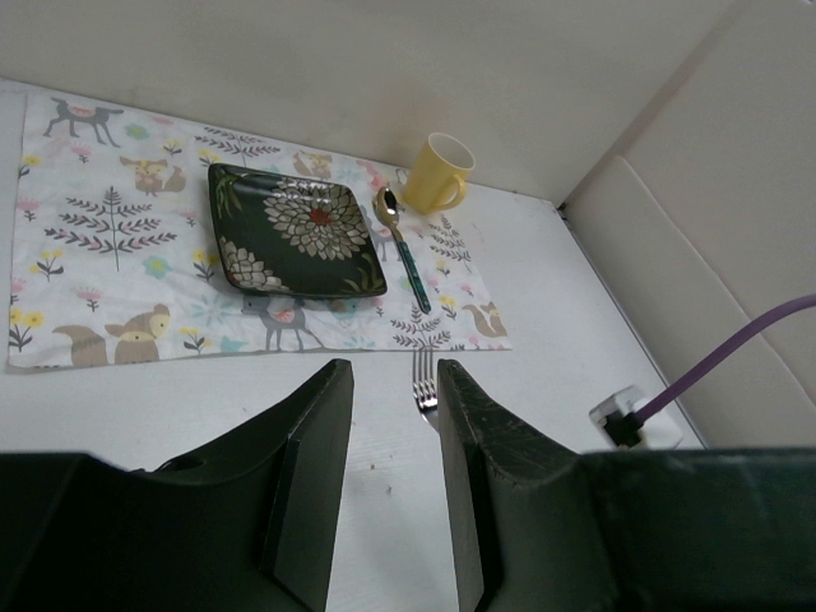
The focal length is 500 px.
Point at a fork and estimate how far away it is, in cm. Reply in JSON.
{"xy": [426, 400], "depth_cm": 55.7}
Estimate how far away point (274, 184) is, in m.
0.626
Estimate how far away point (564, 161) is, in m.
0.953
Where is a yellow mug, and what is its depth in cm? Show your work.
Location: (435, 188)
Edges: (423, 213), (457, 141)
Span in the image = sqrt((457 - 423)^2 + (213 - 141)^2) = 80 px
True span: about 12.0 cm
Depth = focal length * true span / span in the image = 500 * 12.0 / 80 = 75.0 cm
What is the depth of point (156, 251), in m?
0.502
